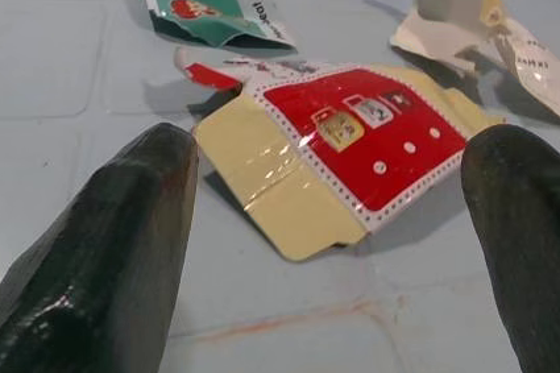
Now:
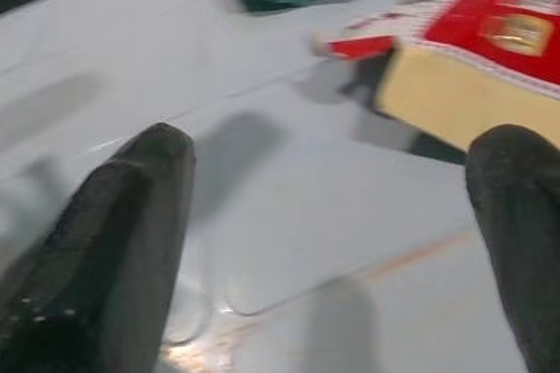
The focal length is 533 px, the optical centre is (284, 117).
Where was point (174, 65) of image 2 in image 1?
[65, 58]
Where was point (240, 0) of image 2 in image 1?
[152, 17]
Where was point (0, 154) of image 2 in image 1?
out of view
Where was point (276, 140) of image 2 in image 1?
hidden
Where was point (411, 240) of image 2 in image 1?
[253, 309]
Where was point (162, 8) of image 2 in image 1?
out of view
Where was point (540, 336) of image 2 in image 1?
on the gripper
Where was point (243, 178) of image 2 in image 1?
hidden
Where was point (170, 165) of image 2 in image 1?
on the gripper
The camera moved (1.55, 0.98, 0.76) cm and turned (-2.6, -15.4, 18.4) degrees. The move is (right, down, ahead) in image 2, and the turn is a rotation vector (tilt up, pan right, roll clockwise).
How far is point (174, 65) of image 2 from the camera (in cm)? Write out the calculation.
In image 1: (65, 58)
Lens distortion: small
Without the rotation = (65, 58) rotated by (2.6, 15.4, -18.4) degrees = (206, 84)
Shift in x = 206 − 174 = 32 px
Pixels from centre = 206 − 284 = -78 px
Depth = (focal length × move right − pixels from centre × move ahead) ÷ shift = (533 × 1.55 − (-78) × 0.76) ÷ 32 = (826.15 − (-59.28)) ÷ 32 = 885.43 ÷ 32 = 27.7 cm
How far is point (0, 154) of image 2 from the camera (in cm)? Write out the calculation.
In image 1: out of view, so can't triangulate
Depth ≈ 24.9 cm
